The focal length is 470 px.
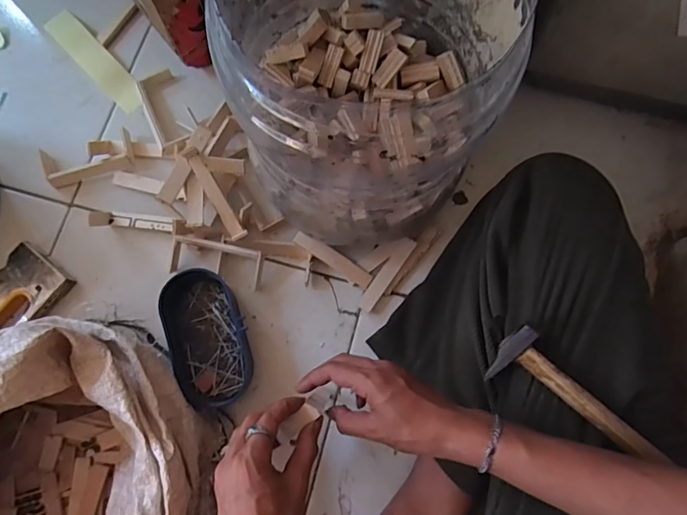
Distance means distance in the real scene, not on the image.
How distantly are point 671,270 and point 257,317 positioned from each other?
48.3cm

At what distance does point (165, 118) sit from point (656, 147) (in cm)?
63.8

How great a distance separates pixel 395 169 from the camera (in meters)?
0.47

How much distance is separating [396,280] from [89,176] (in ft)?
1.38

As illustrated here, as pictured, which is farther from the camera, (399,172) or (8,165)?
(8,165)

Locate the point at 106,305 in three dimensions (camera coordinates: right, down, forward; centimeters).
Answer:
(-28.4, 5.7, 55.0)

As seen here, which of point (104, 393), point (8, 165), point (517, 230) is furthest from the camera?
point (8, 165)

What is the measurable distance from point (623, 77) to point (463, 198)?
0.23m

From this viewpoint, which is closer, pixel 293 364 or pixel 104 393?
pixel 104 393

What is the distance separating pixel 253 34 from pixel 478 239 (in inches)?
11.91

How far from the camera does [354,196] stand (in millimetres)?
463

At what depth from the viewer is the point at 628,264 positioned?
1.470 ft

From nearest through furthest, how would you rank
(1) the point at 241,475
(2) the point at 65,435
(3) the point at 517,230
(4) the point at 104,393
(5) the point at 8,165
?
(1) the point at 241,475
(4) the point at 104,393
(3) the point at 517,230
(2) the point at 65,435
(5) the point at 8,165

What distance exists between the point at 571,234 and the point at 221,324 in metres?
0.39

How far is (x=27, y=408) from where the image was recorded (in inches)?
20.39

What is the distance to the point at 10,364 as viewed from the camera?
374 mm

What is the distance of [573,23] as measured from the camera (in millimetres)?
499

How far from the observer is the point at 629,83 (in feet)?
1.82

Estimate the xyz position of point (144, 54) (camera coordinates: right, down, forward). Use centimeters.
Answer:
(-27.7, -28.1, 63.9)

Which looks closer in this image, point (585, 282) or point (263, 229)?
point (585, 282)

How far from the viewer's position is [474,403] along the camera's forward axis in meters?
0.47

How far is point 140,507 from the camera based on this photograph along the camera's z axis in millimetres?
406

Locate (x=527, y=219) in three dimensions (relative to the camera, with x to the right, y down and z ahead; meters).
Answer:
(0.180, -0.037, 0.464)
